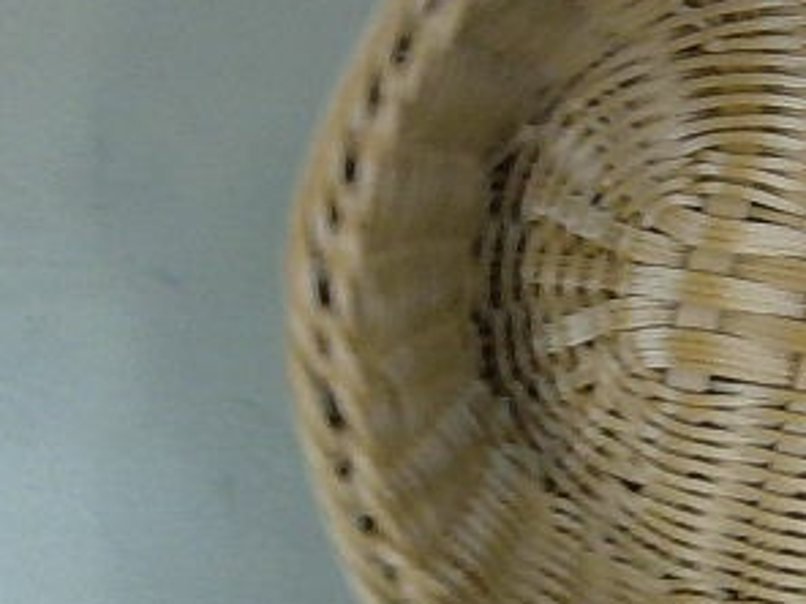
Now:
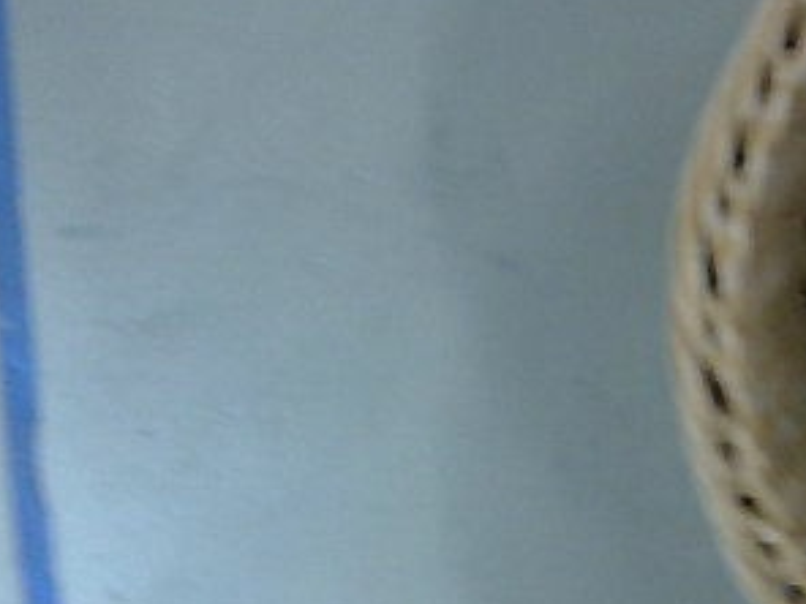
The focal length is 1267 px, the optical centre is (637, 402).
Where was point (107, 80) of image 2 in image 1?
out of view
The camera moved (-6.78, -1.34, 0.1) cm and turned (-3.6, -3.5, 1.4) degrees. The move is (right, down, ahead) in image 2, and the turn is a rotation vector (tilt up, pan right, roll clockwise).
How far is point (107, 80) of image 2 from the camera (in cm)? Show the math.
Same point in image 1: out of view, so can't triangulate
Estimated depth ≈ 33.1 cm
